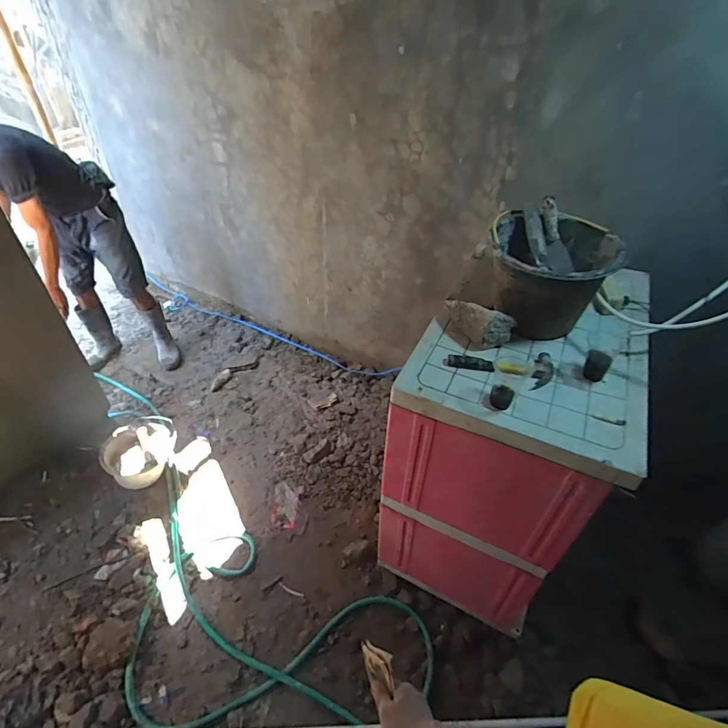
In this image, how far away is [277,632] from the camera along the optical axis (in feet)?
4.473

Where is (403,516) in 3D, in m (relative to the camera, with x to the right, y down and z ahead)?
(0.109, 0.419, 1.196)

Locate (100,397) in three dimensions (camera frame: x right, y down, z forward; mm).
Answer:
(-1064, 134, 1753)

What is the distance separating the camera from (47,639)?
50.11 inches

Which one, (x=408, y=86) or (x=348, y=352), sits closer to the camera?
(x=408, y=86)

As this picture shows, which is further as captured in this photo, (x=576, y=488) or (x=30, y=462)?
(x=30, y=462)

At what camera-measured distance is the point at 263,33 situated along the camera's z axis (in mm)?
1469

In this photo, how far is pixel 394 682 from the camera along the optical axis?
0.630 metres

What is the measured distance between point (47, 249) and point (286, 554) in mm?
1507

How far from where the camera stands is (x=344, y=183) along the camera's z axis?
1.633m

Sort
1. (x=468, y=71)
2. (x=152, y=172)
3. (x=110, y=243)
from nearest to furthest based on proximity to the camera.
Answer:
(x=468, y=71)
(x=110, y=243)
(x=152, y=172)

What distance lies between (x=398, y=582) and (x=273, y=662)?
45.0 cm

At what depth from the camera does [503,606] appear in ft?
4.183

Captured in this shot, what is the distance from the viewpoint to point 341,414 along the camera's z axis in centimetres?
198.9

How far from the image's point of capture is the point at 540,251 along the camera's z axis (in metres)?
1.038

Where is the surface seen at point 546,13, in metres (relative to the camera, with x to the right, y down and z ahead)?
(0.446, -0.859, 1.063)

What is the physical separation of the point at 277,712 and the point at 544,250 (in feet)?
4.708

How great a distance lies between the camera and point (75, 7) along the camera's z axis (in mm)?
1937

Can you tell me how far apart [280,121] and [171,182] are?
89.4 centimetres

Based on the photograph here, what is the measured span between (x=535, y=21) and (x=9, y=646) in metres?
2.220

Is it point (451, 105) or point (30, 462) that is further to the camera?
point (30, 462)

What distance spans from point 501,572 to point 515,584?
44 millimetres

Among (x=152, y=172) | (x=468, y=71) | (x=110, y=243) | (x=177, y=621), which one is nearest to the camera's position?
(x=468, y=71)
